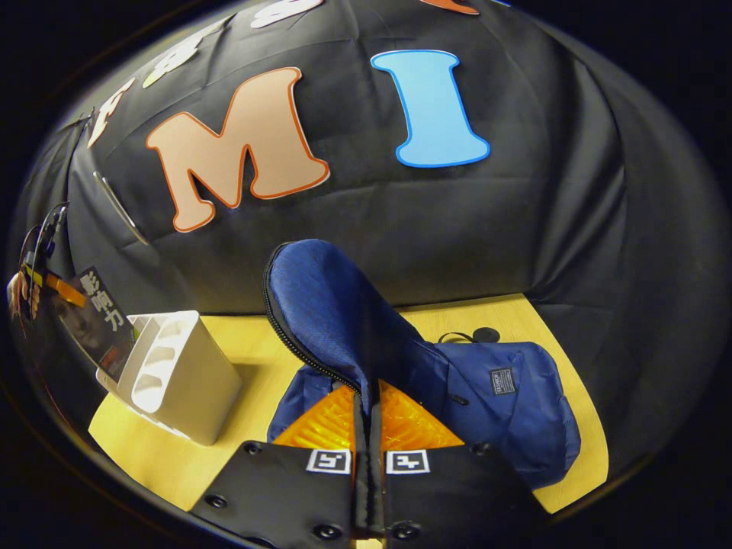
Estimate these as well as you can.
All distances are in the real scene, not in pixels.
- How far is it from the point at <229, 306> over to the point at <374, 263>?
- About 0.424 m.
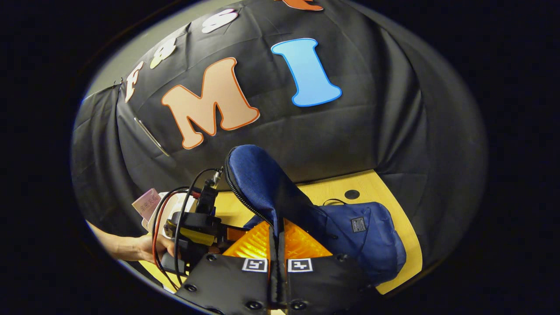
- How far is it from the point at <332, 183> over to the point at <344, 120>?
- About 0.269 m.
